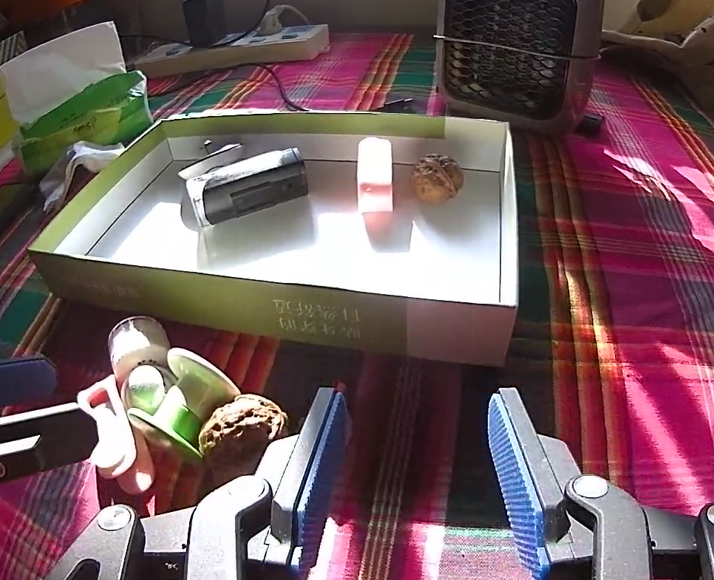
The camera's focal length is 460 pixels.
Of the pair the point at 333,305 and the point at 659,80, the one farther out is the point at 659,80.
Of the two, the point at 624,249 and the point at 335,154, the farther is the point at 335,154.
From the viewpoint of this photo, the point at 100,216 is 0.252 m away.
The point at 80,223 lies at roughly 0.236 m from the camera.
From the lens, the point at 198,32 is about 0.477 m away.
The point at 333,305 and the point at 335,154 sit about 0.151 m from each other.
